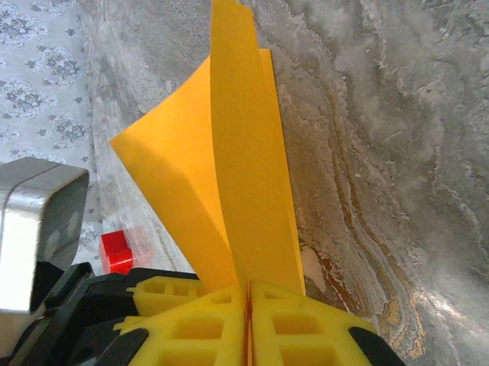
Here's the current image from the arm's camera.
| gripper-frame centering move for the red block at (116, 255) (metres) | left by 0.19, then down by 0.21 |
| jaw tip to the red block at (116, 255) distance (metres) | 0.40 |
